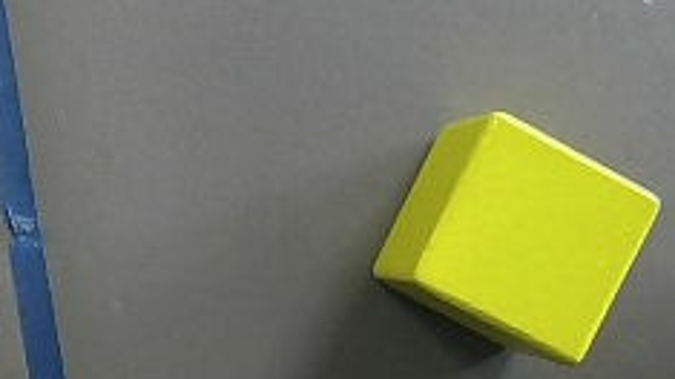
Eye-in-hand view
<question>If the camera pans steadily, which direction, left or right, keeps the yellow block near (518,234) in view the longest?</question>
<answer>right</answer>
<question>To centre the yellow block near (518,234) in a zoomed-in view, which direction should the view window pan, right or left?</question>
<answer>right</answer>
